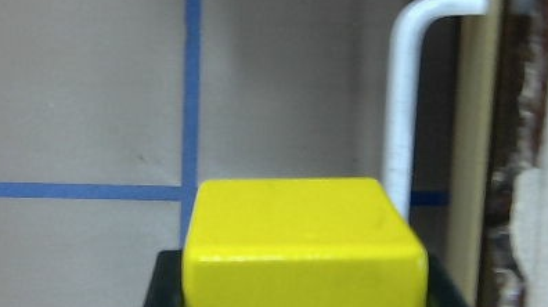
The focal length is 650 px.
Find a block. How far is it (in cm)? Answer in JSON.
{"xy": [306, 270], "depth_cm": 13.4}
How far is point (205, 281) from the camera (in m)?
0.133
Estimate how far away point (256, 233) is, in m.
0.142
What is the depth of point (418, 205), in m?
0.432
